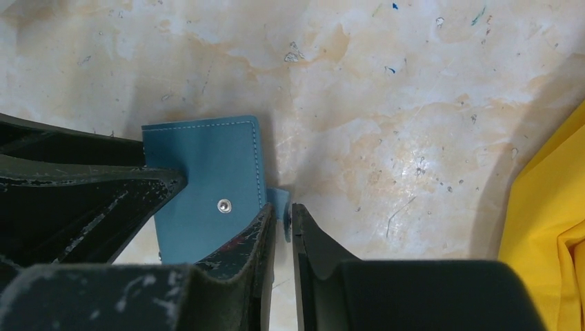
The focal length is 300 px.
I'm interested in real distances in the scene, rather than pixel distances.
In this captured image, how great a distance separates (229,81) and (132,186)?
0.275ft

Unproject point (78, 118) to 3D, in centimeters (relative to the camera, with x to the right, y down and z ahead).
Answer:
(-14.9, -3.4, 20.6)

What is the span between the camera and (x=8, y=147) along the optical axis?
0.447 ft

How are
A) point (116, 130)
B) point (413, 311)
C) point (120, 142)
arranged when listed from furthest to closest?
point (116, 130) → point (120, 142) → point (413, 311)

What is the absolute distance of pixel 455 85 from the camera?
16.6 cm

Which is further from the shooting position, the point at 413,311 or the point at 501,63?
the point at 501,63

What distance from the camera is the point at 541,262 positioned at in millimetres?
145

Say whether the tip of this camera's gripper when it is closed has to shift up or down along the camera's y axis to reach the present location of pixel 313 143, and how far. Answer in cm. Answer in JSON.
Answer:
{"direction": "up", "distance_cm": 3.5}

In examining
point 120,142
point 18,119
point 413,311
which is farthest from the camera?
point 120,142

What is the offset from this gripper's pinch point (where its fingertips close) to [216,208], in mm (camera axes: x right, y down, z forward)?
(-42, 4, 29)

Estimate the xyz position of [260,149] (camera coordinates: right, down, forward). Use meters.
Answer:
(-0.018, -0.010, 0.166)

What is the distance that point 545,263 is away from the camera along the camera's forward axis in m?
0.14

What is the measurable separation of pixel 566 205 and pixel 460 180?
0.160ft

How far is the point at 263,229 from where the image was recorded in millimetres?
105

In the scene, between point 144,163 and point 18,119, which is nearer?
point 18,119

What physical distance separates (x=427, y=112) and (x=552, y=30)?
0.07 m

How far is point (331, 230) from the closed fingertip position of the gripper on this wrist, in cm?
5.5

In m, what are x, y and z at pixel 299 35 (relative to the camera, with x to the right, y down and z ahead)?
(0.004, -0.077, 0.175)

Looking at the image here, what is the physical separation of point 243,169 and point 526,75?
0.16m

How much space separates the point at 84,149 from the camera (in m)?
0.16

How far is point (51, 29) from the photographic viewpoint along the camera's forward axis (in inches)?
7.80

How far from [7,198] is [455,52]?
0.22 meters

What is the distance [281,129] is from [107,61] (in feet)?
0.41

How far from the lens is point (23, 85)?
20.8 centimetres

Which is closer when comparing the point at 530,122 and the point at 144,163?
the point at 530,122

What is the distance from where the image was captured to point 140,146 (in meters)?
0.19

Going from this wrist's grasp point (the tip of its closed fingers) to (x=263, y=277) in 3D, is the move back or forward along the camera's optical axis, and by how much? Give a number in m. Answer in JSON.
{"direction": "back", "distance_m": 0.063}
